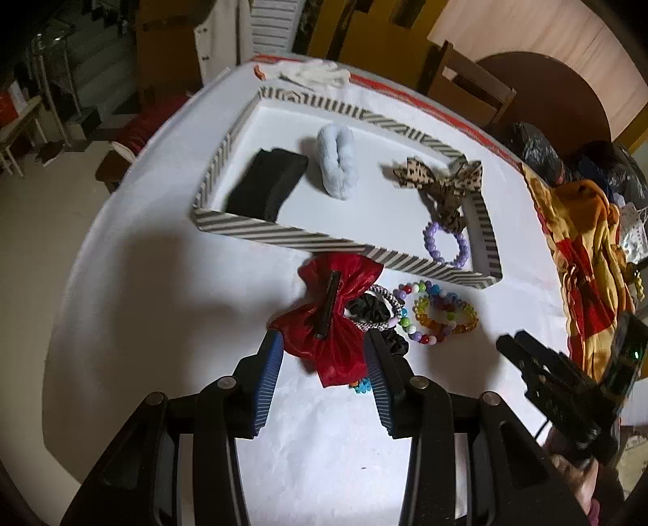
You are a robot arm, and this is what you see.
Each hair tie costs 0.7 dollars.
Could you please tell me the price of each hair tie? 0.7 dollars
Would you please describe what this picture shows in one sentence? Robot gripper jaws reach over a white-covered table holding a striped box of hair accessories, with a red bow and beaded bracelets lying beside it.
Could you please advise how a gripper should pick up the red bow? Please grasp it gently at the dark clip in its middle so the fabric isn't crushed.
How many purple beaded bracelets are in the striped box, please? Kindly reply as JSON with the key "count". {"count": 1}
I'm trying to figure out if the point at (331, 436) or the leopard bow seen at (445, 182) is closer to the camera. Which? point at (331, 436)
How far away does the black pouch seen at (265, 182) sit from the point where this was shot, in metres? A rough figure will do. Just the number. 0.21
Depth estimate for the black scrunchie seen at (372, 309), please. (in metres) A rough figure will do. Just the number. 0.21
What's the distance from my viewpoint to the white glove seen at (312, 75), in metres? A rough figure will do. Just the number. 0.37
